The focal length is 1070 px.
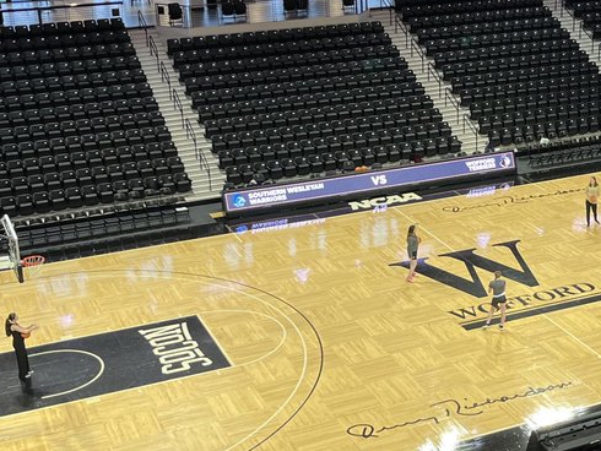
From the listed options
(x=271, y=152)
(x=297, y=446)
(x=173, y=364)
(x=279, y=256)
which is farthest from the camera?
(x=271, y=152)

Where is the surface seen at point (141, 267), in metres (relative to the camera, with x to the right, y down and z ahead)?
(-3.01, 0.82, 21.47)

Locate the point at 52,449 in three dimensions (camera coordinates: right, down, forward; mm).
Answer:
(-3331, 3054, 15267)

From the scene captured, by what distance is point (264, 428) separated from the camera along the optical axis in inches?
596

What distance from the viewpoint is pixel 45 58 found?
27.8 meters

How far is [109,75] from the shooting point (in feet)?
90.5

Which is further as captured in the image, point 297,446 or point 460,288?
point 460,288

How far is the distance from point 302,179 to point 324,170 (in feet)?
2.49

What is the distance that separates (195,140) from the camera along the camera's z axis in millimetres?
26401

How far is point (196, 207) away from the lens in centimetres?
2459

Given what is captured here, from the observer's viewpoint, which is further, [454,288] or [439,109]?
[439,109]

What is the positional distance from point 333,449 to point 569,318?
5.45 meters

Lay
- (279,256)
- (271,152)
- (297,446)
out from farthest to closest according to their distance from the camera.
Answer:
(271,152) > (279,256) > (297,446)

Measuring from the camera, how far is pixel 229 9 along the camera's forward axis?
101ft

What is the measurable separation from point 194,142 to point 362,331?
9.92 meters

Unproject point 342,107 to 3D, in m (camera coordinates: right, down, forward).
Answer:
(1.10, -3.00, 27.46)

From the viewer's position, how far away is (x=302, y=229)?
2324 centimetres

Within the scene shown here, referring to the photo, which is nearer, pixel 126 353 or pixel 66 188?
pixel 126 353

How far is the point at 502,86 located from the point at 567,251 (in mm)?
9384

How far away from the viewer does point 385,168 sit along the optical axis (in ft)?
82.8

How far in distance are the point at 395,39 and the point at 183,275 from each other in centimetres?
1227

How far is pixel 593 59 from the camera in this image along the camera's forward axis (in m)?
30.6

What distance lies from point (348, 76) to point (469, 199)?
19.5 feet
